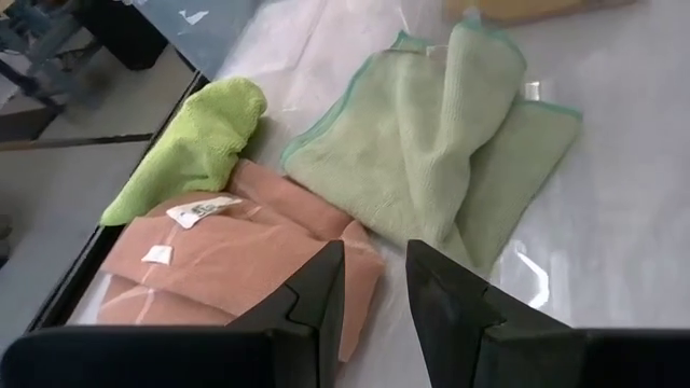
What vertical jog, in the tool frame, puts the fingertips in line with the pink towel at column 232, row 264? Down 5.8 cm.
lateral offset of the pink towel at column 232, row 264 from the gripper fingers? Left 8.2 cm.
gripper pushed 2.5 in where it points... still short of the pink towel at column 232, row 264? Yep.
